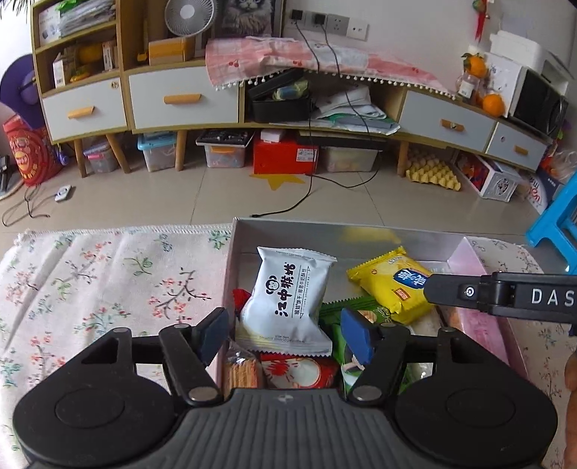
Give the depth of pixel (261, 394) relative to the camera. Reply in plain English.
Looks like 5.8 cm.

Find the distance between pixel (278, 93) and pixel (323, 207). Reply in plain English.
About 38.1 cm apart.

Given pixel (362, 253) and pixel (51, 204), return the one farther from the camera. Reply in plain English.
Pixel (51, 204), by depth.

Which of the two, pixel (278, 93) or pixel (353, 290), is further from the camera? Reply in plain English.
Pixel (278, 93), by depth.

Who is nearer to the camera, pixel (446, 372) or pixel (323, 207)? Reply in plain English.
Pixel (446, 372) is nearer.

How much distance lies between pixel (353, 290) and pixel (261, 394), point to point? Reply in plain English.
They're about 20.3 cm apart.

